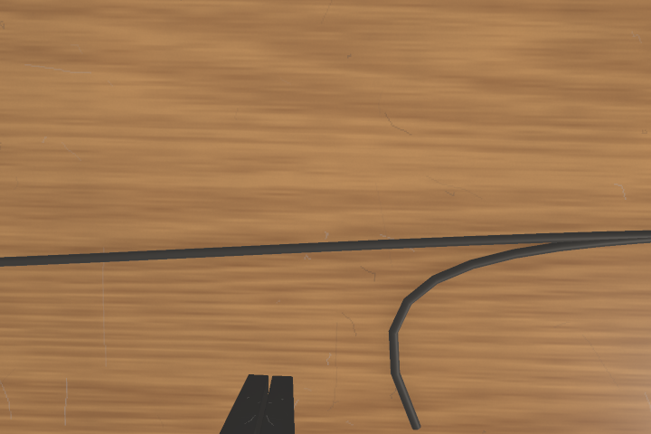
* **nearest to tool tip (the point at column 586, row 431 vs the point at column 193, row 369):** The point at column 193, row 369
